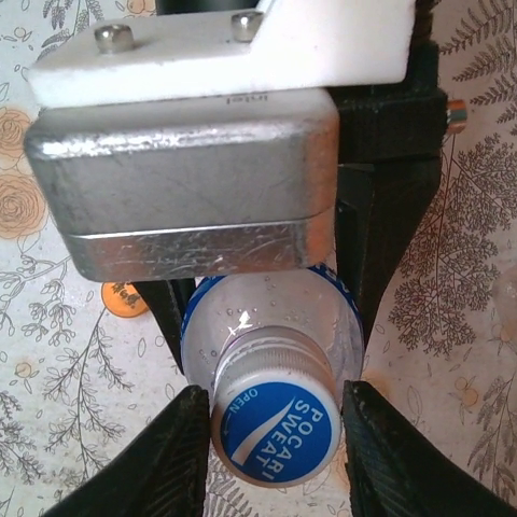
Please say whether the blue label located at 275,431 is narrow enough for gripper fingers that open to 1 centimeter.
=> No
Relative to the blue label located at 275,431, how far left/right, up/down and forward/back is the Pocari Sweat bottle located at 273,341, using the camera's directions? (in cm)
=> 0.0 to the left, then 1.9 up, then 0.9 forward
